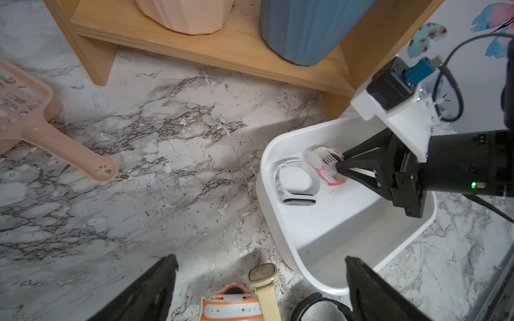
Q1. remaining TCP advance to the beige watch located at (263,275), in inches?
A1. Around 2.0 in to go.

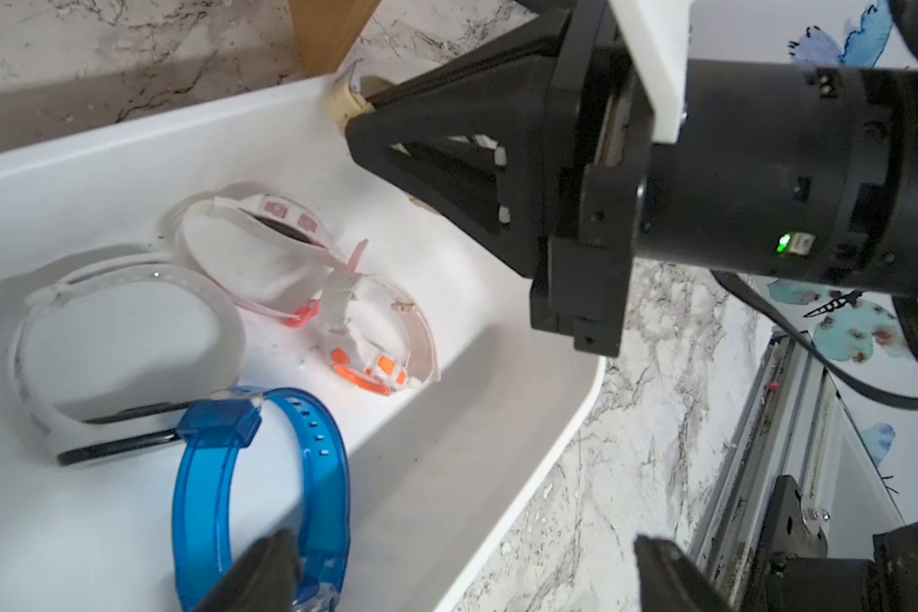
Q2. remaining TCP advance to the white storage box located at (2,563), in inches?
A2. Around 1.4 in to go.

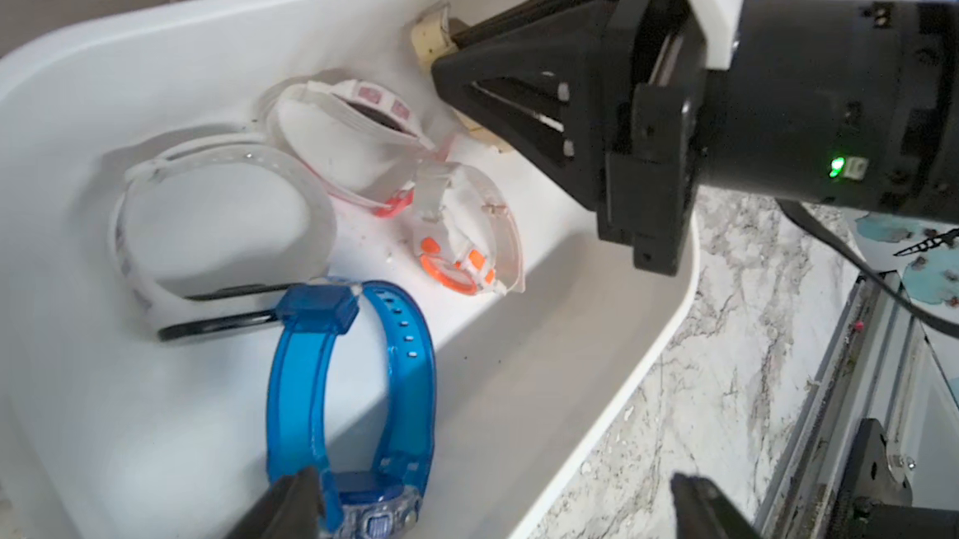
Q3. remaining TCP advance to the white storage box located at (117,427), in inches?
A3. Around 1.9 in to go.

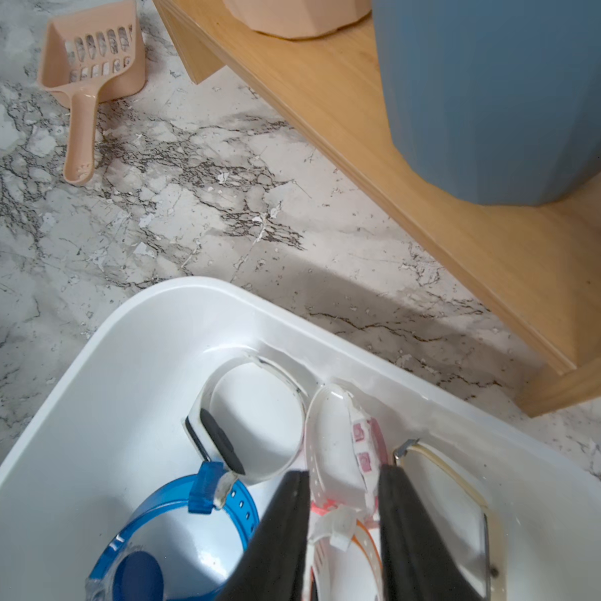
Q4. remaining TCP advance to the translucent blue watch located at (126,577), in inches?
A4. Around 0.9 in to go.

